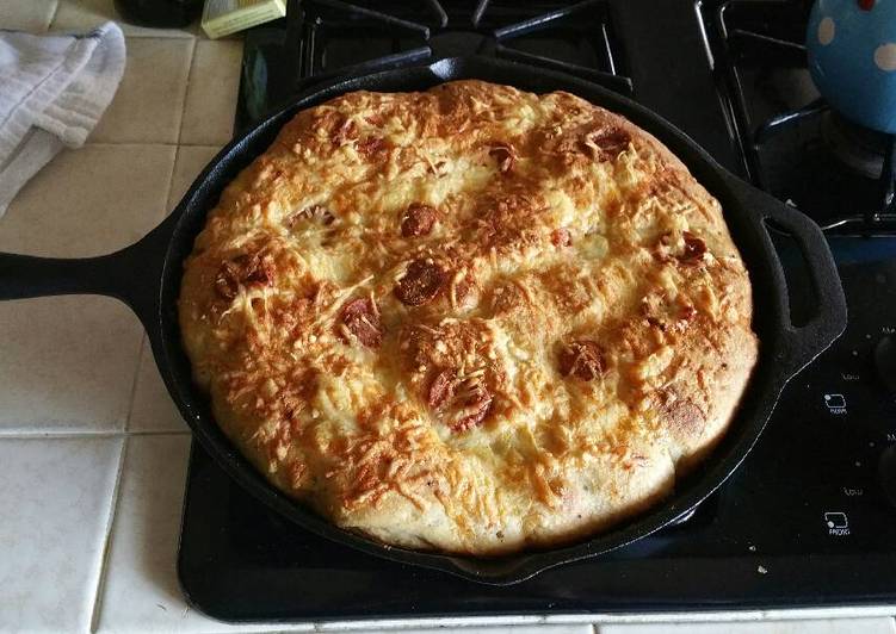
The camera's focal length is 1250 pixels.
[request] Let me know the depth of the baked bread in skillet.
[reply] 62 cm
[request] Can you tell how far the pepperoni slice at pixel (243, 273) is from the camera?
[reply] 62 cm
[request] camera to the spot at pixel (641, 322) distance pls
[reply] 61 cm
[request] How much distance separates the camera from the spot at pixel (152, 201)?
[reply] 74 cm
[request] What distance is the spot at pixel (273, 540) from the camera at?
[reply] 61 cm
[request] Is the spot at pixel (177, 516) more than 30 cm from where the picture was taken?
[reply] yes
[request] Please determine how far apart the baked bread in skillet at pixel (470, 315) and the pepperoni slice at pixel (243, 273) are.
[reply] 11 cm
